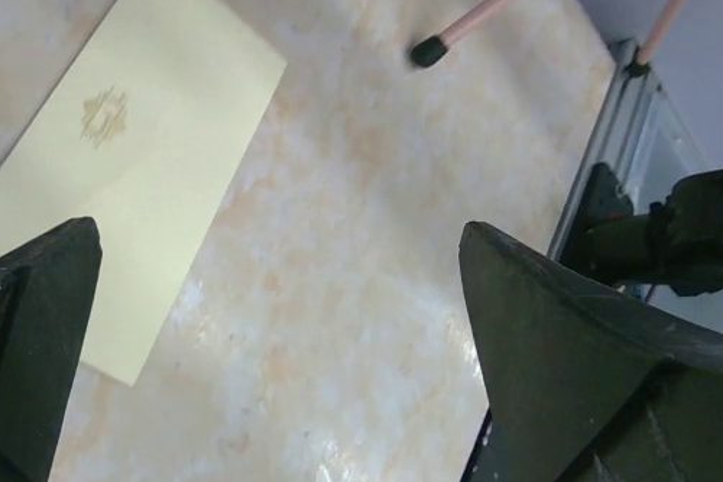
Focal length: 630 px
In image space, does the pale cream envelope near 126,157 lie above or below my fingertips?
The pale cream envelope near 126,157 appears above the fingertips in the image.
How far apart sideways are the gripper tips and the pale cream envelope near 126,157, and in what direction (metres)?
I'd say 0.08 metres left.
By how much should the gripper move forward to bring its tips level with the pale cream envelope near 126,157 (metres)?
About 0.13 metres along the axis.
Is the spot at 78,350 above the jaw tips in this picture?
No.
